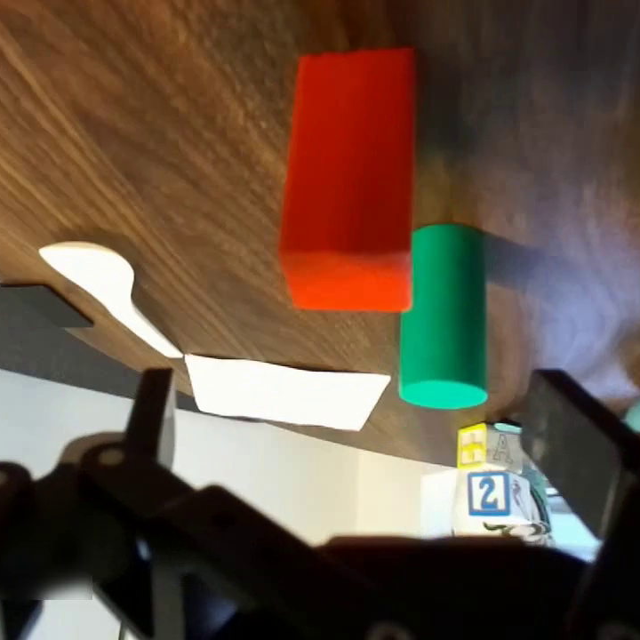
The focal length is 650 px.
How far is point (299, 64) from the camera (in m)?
0.173
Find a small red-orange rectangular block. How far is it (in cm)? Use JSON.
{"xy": [346, 225], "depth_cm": 15.0}
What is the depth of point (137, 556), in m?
0.106
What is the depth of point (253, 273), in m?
0.288
